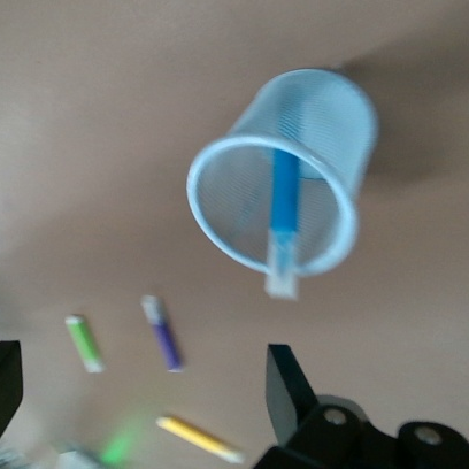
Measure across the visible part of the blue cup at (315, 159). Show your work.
Physical span ≈ 13.1 cm
Edges: (227, 253), (370, 102)
Apparent span = √((370 − 227)² + (253 − 102)²) = 208 px
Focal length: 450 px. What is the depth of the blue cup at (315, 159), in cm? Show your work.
Depth = focal length × physical span ÷ apparent span = 450 × 13.1 ÷ 208 = 28.3 cm
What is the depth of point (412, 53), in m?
0.251
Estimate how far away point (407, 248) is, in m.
0.326
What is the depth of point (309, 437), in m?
0.099
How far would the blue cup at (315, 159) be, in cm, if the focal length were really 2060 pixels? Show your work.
Depth = focal length × physical span ÷ apparent span = 2060 × 13.1 ÷ 208 = 129.7 cm
